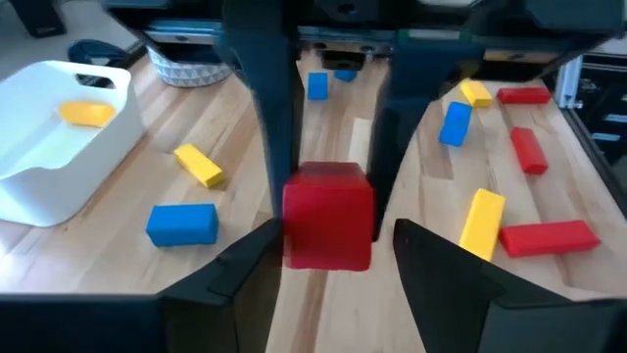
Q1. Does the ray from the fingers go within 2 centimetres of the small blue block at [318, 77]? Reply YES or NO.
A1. NO

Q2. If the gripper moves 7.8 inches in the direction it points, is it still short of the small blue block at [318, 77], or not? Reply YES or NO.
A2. YES

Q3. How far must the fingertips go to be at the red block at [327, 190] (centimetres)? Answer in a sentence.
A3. Measured from the fingertips, the red block at [327, 190] is 1.7 centimetres away.

